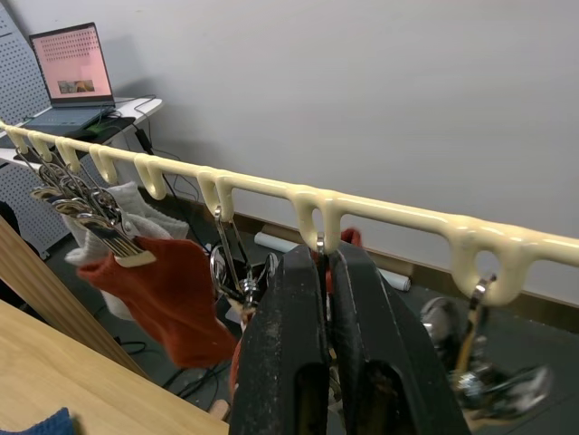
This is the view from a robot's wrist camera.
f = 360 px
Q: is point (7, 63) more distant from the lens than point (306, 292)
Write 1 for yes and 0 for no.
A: 1
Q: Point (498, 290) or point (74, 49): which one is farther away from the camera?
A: Point (74, 49).
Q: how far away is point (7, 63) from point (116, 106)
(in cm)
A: 60.0 cm.
